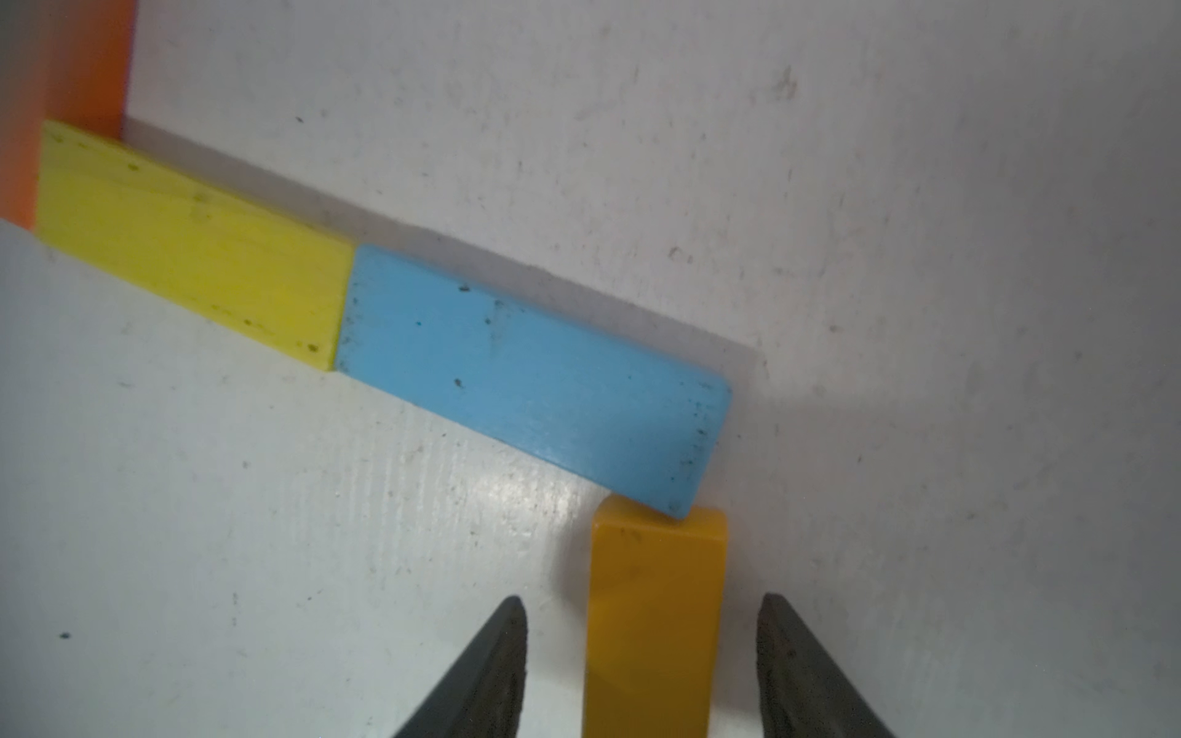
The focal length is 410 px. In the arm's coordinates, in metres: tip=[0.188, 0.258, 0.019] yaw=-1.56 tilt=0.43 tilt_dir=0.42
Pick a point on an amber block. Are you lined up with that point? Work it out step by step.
Amber block: at (654, 607)
Spot straight below the gripper: (634, 620)
Offset right in the image ≈ 0.005 m
Offset up in the image ≈ 0.009 m
Image right, in the arm's axes = (cos(yaw), sin(yaw)) = (cos(-1.56), sin(-1.56)) = (0.011, -1.000)
Image up, in the arm's axes = (-sin(yaw), cos(yaw)) = (1.000, 0.011)
Move = offset right · image right + offset up · image up = 0.005 · (0.011, -1.000) + 0.009 · (1.000, 0.011) = (0.009, -0.005) m
Target = tip + move = (0.188, 0.258) + (0.009, -0.005) = (0.197, 0.253) m
Distance to move = √(0.009² + (-0.005)²) = 0.010 m
Lined up (within 0.02 m)? 0.010 < 0.02, so yes
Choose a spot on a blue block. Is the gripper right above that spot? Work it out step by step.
Blue block: at (530, 384)
Spot straight below the gripper: (634, 620)
Offset right in the image ≈ -0.020 m
Offset up in the image ≈ 0.050 m
Image right, in the arm's axes = (cos(yaw), sin(yaw)) = (cos(-1.56), sin(-1.56)) = (0.011, -1.000)
Image up, in the arm's axes = (-sin(yaw), cos(yaw)) = (1.000, 0.011)
Move = offset right · image right + offset up · image up = -0.020 · (0.011, -1.000) + 0.050 · (1.000, 0.011) = (0.050, 0.021) m
Target = tip + move = (0.188, 0.258) + (0.050, 0.021) = (0.238, 0.279) m
Distance to move = √(0.050² + 0.021²) = 0.054 m
Lined up (within 0.02 m)? 0.054 ≥ 0.02, so no
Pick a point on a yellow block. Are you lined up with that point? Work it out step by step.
Yellow block: at (192, 242)
Spot straight below the gripper: (634, 620)
Offset right in the image ≈ -0.098 m
Offset up in the image ≈ 0.079 m
Image right, in the arm's axes = (cos(yaw), sin(yaw)) = (cos(-1.56), sin(-1.56)) = (0.011, -1.000)
Image up, in the arm's axes = (-sin(yaw), cos(yaw)) = (1.000, 0.011)
Move = offset right · image right + offset up · image up = -0.098 · (0.011, -1.000) + 0.079 · (1.000, 0.011) = (0.078, 0.099) m
Target = tip + move = (0.188, 0.258) + (0.078, 0.099) = (0.266, 0.357) m
Distance to move = √(0.078² + 0.099²) = 0.126 m
Lined up (within 0.02 m)? 0.126 ≥ 0.02, so no
